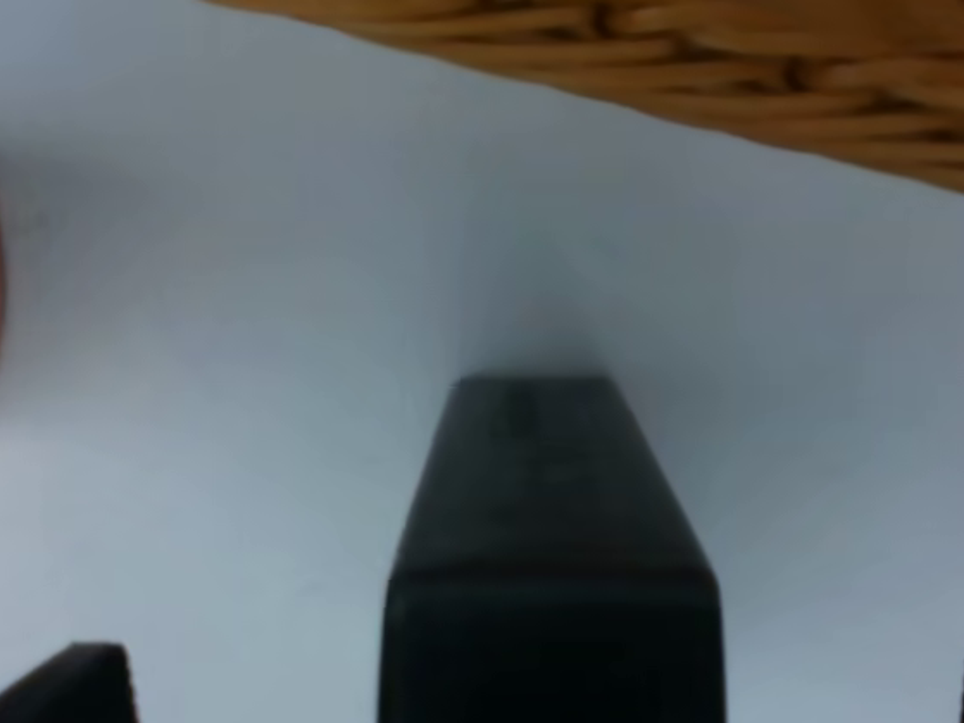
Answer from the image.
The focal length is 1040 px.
My fingers vs the bottle located at (542, 570): how far apart, left to right? (in centimetres) Number only. Use signs: + is right. -0.2
camera view, up or down, to get the fingers pointed at the bottle located at (542, 570) up
